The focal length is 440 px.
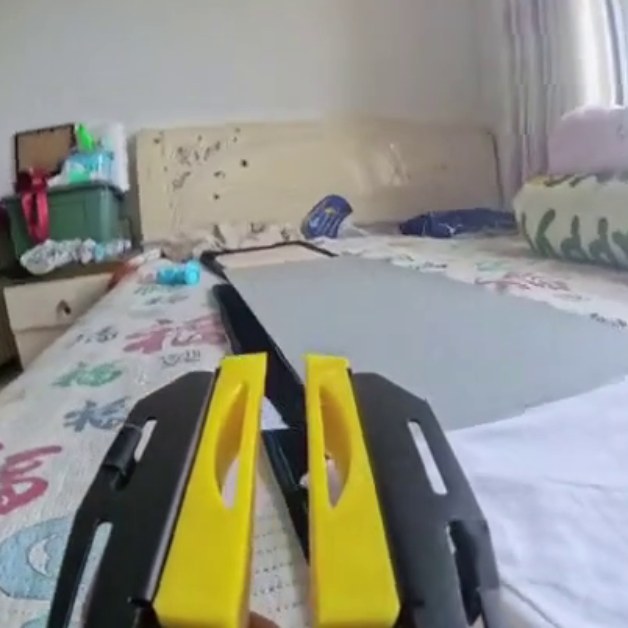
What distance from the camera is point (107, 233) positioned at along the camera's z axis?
268.4 cm

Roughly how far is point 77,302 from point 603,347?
8.246 feet

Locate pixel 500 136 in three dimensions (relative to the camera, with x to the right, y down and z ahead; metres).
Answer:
(1.595, -1.518, 3.417)

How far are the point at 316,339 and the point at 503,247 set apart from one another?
6.363 feet

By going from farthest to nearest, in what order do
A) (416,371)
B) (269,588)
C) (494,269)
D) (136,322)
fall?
1. (494,269)
2. (136,322)
3. (416,371)
4. (269,588)

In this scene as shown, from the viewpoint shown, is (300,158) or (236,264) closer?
(236,264)

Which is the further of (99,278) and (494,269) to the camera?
(99,278)

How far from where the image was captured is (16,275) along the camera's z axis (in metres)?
2.359

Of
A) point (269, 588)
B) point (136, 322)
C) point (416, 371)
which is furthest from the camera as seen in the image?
point (136, 322)

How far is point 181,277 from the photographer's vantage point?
1771mm

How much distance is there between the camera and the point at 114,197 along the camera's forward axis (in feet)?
9.357

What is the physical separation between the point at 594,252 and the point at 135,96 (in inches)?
123.66

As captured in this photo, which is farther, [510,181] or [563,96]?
[510,181]

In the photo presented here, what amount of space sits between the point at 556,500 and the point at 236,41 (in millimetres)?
3587

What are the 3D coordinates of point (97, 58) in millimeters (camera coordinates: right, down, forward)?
(-1607, -1989, 2795)

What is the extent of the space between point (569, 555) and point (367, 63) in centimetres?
369.9

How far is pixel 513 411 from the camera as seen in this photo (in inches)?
19.70

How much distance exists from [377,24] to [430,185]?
1414 millimetres

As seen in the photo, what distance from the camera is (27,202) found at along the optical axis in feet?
7.985

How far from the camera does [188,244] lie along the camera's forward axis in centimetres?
253.8

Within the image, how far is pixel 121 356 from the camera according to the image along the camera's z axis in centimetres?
88.7

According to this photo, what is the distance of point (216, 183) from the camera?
3.130m

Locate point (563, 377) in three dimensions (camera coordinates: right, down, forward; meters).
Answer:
(0.361, 0.085, 0.573)
